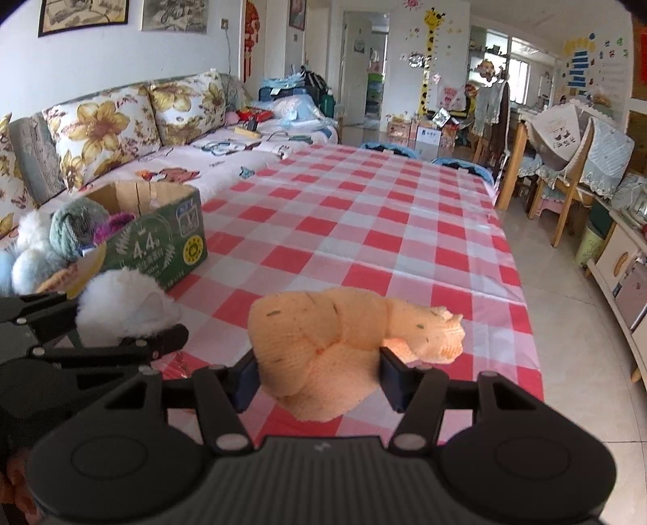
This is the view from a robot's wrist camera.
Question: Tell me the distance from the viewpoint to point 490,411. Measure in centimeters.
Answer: Roughly 6.3 cm from the viewpoint.

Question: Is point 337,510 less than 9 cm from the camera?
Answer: yes

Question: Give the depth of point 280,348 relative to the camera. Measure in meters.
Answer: Around 0.111 m.

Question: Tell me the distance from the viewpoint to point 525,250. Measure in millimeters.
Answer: Somewhere near 1324 mm.

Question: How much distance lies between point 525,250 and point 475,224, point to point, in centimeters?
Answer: I get 114.6 cm.

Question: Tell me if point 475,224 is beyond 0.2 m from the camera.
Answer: yes

